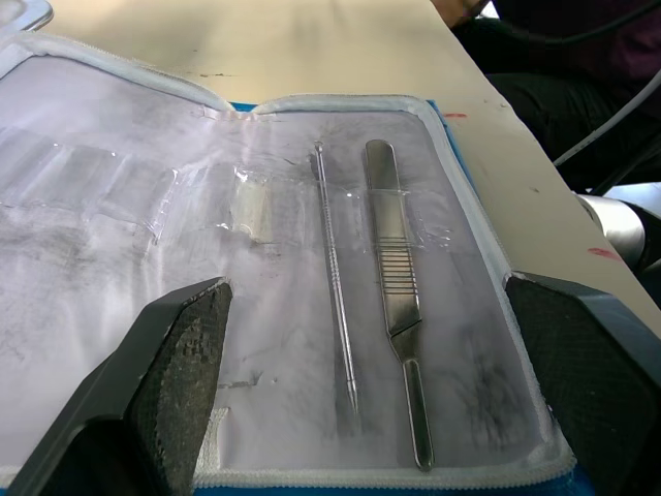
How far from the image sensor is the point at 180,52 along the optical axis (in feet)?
0.80

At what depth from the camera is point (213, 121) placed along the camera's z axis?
17.2cm

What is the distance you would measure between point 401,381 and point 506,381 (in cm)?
2.3

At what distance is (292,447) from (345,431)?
0.036ft

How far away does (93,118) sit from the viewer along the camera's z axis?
16.2 centimetres

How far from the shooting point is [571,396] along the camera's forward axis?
73 millimetres

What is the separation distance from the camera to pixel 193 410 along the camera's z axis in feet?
0.25

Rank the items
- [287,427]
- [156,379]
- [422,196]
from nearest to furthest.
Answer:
[156,379] < [287,427] < [422,196]

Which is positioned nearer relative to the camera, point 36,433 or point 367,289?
point 36,433

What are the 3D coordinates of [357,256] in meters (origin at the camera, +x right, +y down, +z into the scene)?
(0.007, 0.003, 0.118)

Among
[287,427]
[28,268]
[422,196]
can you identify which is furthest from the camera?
[422,196]

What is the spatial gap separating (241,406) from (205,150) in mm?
103

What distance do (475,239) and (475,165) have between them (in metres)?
0.06

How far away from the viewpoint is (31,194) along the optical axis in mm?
129

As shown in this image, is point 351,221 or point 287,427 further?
point 351,221

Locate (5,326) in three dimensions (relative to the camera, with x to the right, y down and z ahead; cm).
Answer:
(-7.8, 1.9, 9.6)

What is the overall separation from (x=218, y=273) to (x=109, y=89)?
0.12 meters

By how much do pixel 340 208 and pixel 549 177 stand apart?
0.306ft

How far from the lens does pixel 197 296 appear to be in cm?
8.3

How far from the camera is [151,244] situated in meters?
0.12

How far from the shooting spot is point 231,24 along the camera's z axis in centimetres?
28.4

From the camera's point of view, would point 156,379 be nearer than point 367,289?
Yes

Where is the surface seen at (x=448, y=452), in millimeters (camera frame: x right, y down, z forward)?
(23, 41, 80)
